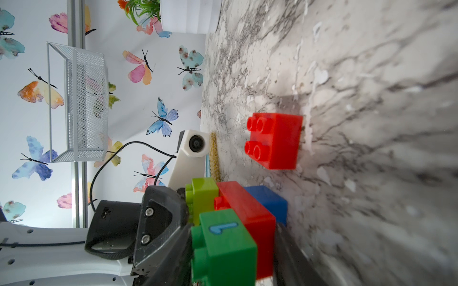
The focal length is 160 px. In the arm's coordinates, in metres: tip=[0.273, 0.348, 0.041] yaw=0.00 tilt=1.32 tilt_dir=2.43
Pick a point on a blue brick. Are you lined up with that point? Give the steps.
Blue brick: pixel (269, 201)
Spot straight below the gripper: (277, 228)
Error right in the picture: about 0.001 m
Error up in the picture: about 0.016 m
Picture right, in the arm's axes = (cos(yaw), sin(yaw)) = (cos(0.00), sin(0.00)) = (1.000, 0.000)
Picture up, in the arm's axes = (-sin(yaw), cos(yaw)) = (0.000, 1.000)
Move = error right * picture right + error up * picture up = 0.001 * (1.000, 0.000) + 0.016 * (0.000, 1.000) = (0.001, 0.016) m
New position = tip + move = (0.273, 0.348) + (0.001, 0.016) = (0.274, 0.364) m
Distance to move = sqrt(0.001^2 + 0.016^2) = 0.016 m
Lined up (within 0.02 m)? 0.016 < 0.02, so yes
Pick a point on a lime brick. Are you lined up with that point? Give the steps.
Lime brick: pixel (204, 195)
Spot straight below the gripper: (277, 228)
Error right in the picture: about -0.025 m
Error up in the picture: about 0.018 m
Picture right, in the arm's axes = (cos(yaw), sin(yaw)) = (cos(0.00), sin(0.00)) = (1.000, 0.000)
Picture up, in the arm's axes = (-sin(yaw), cos(yaw)) = (0.000, 1.000)
Move = error right * picture right + error up * picture up = -0.025 * (1.000, 0.000) + 0.018 * (0.000, 1.000) = (-0.025, 0.018) m
New position = tip + move = (0.273, 0.348) + (-0.025, 0.018) = (0.248, 0.366) m
Distance to move = sqrt((-0.025)^2 + 0.018^2) = 0.031 m
Lined up (within 0.02 m)? 0.031 >= 0.02, so no
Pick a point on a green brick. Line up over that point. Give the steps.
Green brick: pixel (223, 249)
Spot straight below the gripper: (277, 228)
Error right in the picture: about 0.032 m (measured parallel to the ground, though from here the point appears left of the landing spot)
Error up in the picture: about 0.004 m
Picture right, in the arm's axes = (cos(yaw), sin(yaw)) = (cos(0.00), sin(0.00)) = (1.000, 0.000)
Picture up, in the arm's axes = (-sin(yaw), cos(yaw)) = (0.000, 1.000)
Move = error right * picture right + error up * picture up = 0.032 * (1.000, 0.000) + 0.004 * (0.000, 1.000) = (0.032, 0.004) m
New position = tip + move = (0.273, 0.348) + (0.032, 0.004) = (0.305, 0.352) m
Distance to move = sqrt(0.032^2 + 0.004^2) = 0.032 m
Lined up before the move (within 0.02 m)? 0.032 >= 0.02, so no
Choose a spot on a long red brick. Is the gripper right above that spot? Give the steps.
Long red brick: pixel (247, 220)
Spot straight below the gripper: (277, 228)
Error right in the picture: about 0.018 m (measured parallel to the ground, though from here the point appears left of the landing spot)
Error up in the picture: about 0.010 m
Picture right, in the arm's axes = (cos(yaw), sin(yaw)) = (cos(0.00), sin(0.00)) = (1.000, 0.000)
Picture up, in the arm's axes = (-sin(yaw), cos(yaw)) = (0.000, 1.000)
Move = error right * picture right + error up * picture up = 0.018 * (1.000, 0.000) + 0.010 * (0.000, 1.000) = (0.018, 0.010) m
New position = tip + move = (0.273, 0.348) + (0.018, 0.010) = (0.291, 0.358) m
Distance to move = sqrt(0.018^2 + 0.010^2) = 0.021 m
Lined up (within 0.02 m)? 0.021 >= 0.02, so no
